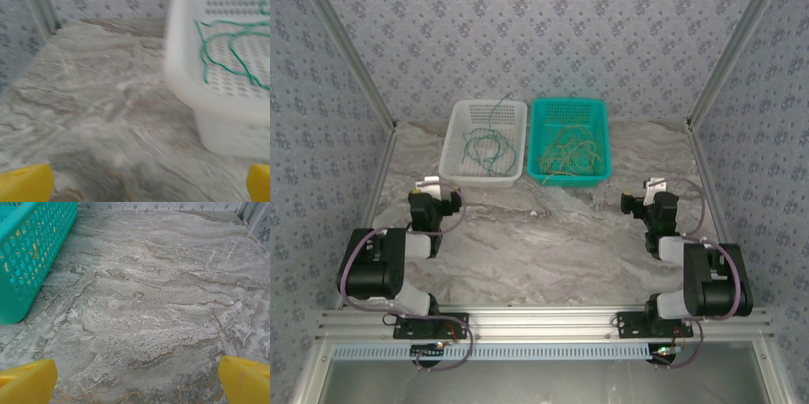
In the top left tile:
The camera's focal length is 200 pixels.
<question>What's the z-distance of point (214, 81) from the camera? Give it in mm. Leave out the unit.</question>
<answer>237</answer>
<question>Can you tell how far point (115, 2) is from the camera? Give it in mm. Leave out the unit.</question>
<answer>415</answer>
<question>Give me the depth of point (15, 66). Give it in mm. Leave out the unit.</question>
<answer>382</answer>
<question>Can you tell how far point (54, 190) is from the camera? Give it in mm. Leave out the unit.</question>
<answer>174</answer>
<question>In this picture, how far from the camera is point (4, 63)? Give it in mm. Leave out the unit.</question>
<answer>360</answer>
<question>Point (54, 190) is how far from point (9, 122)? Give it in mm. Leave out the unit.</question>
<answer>113</answer>
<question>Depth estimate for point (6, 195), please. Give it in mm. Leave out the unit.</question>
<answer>69</answer>
